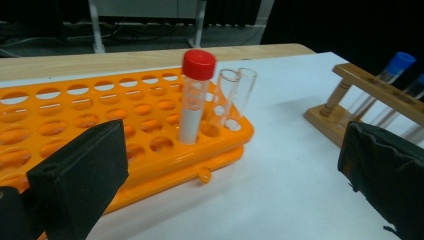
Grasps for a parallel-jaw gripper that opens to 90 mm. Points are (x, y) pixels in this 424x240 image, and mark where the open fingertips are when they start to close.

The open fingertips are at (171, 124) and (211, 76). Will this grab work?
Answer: No

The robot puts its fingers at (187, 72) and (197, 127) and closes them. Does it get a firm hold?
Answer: Yes

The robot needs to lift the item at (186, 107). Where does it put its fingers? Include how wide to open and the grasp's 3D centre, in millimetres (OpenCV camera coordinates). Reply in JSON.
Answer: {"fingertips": [[162, 94], [221, 97]], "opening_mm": 41, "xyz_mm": [-13, -17, 152]}

